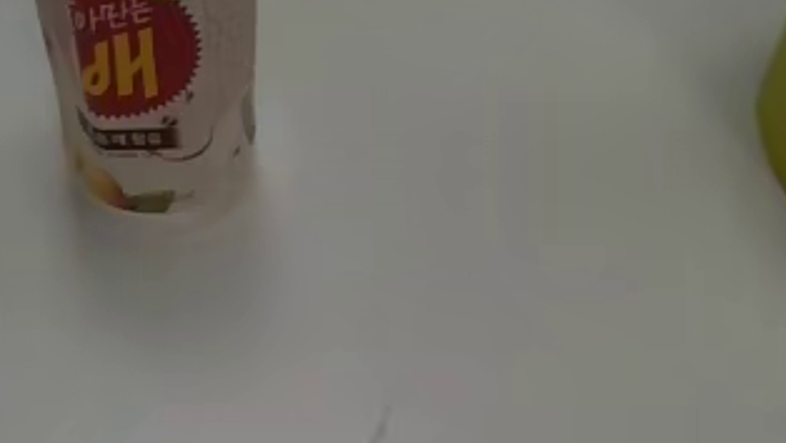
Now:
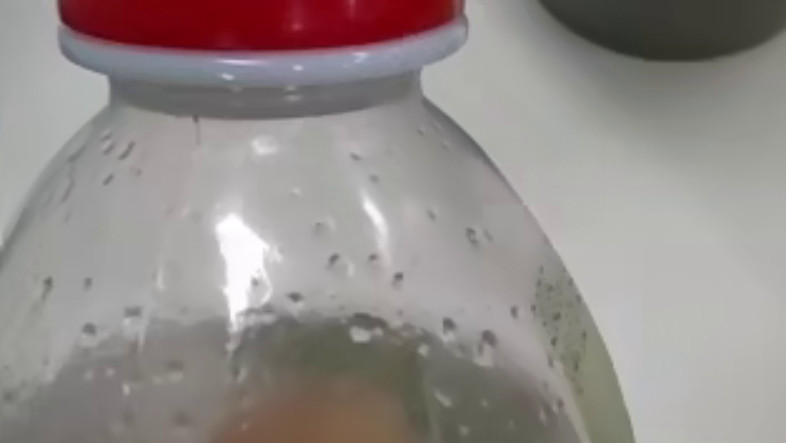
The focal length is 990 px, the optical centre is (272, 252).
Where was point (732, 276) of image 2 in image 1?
[605, 6]
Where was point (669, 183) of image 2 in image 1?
out of view
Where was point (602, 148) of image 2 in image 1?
out of view
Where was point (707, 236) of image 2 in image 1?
out of view
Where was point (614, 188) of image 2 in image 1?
out of view
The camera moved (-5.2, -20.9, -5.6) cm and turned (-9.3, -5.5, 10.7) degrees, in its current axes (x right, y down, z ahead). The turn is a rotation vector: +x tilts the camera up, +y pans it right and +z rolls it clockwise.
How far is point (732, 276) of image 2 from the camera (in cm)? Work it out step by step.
In image 1: (605, 6)
Lens distortion: small
Without the rotation = (605, 6) rotated by (9.3, 5.5, -10.7) degrees = (666, -260)
Shift in y = -260 − 276 = -536 px
Pixels from centre = -260 − 252 = -512 px
Depth = (focal length × move down − pixels from centre × move ahead) / shift = (990 × (-20.9) − (-512) × (-5.6)) / (-536) = (-20691 − 2867.2) / (-536) = -23558.2 / (-536) = 44.0 cm
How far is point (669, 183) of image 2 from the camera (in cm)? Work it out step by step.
In image 1: out of view, so can't triangulate
Estimated depth ≈ 46.1 cm
